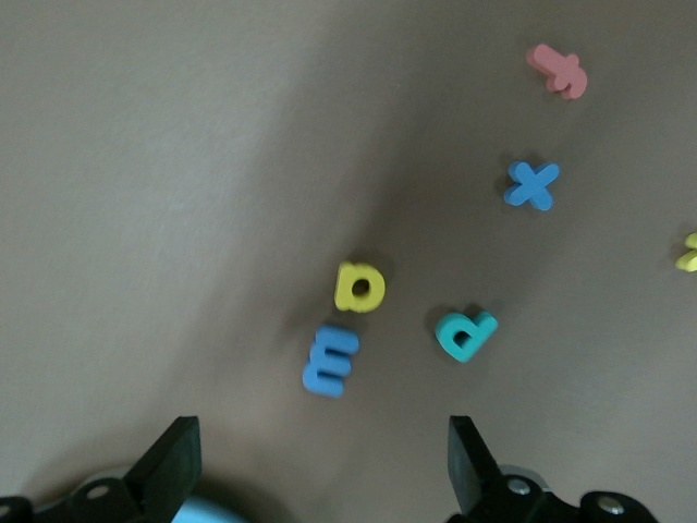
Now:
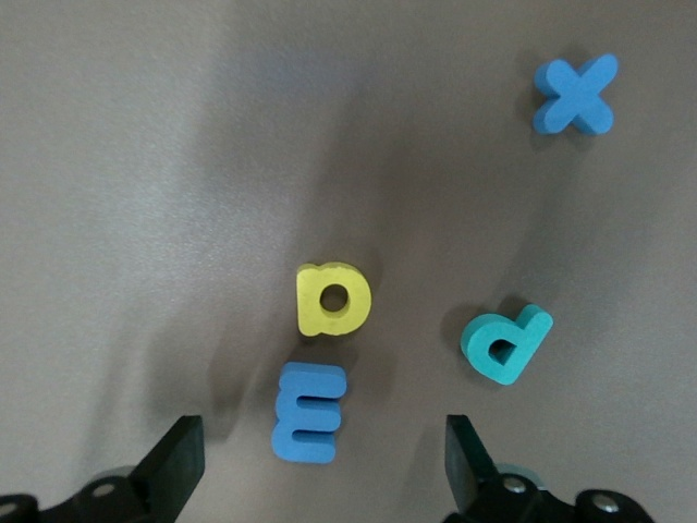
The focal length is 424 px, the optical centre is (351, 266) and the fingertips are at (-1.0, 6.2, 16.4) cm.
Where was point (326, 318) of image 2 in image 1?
[353, 299]
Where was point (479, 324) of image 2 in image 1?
[450, 318]
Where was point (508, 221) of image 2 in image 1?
[478, 255]
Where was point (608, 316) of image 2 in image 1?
[533, 327]
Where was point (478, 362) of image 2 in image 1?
[445, 344]
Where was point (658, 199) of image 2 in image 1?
[575, 256]
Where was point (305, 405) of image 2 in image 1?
[329, 355]
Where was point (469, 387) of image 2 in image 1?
[437, 359]
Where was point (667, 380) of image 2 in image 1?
[564, 376]
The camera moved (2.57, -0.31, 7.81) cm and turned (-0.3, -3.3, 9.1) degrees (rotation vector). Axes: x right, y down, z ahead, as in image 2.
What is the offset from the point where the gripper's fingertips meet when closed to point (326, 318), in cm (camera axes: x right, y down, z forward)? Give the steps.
In image 1: (353, 299)
Lens distortion: small
Without the rotation = (353, 299) rotated by (0.3, 3.3, -9.1) degrees = (382, 294)
Disparity in x = 382 - 326 = 56 px
Pixels from centre = 382 - 351 = 31 px
Depth = (focal length * move right - pixels from centre * move ahead) / disparity = (424 * 2.57 - 31 * 7.81) / 56 = (1089.68 - 242.11) / 56 = 847.57 / 56 = 15.1 cm
Right of the camera = (x - centre x) * depth / focal length = (326 - 351) * 15.1 / 424 = -0.9 cm
Down from the camera = (y - centre y) * depth / focal length = (318 - 266) * 15.1 / 424 = 1.9 cm
Offset = (right, down, depth) - fingertips = (-0.9, 1.9, 15.1) - (-1.0, 6.2, 16.4) = (0.1, -4.3, -1.3) cm
Between the fingers? no
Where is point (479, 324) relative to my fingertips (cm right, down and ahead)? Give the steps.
In image 1: (450, 318)
Lens distortion: small
Without the rotation = (450, 318) rotated by (0.3, 3.3, -9.1) degrees = (483, 298)
Disparity in y = 298 - 324 = -26 px
Pixels from centre = 298 - 266 = 32 px
Depth = (focal length * move down - pixels from centre * move ahead) / disparity = (424 * (-0.31) - 32 * 7.81) / (-26) = (-131.44 - 249.92) / (-26) = -381.36 / (-26) = 14.7 cm
Right of the camera = (x - centre x) * depth / focal length = (479 - 351) * 14.7 / 424 = 4.4 cm
Down from the camera = (y - centre y) * depth / focal length = (324 - 266) * 14.7 / 424 = 2.0 cm
Offset = (right, down, depth) - fingertips = (4.4, 2.0, 14.7) - (-1.0, 6.2, 16.4) = (5.4, -4.2, -1.7) cm
Between the fingers? no
